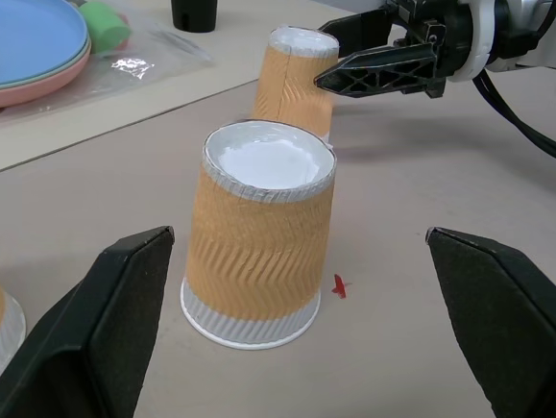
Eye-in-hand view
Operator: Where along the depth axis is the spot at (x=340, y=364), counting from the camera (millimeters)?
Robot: Around 177 mm
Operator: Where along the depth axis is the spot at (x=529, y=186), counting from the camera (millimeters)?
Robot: Around 320 mm
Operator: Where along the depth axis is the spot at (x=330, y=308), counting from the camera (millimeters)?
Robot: Around 201 mm
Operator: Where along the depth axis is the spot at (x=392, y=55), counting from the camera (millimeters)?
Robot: Around 252 mm
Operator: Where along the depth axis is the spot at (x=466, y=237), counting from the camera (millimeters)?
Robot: Around 89 mm
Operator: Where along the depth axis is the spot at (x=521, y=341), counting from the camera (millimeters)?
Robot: Around 68 mm
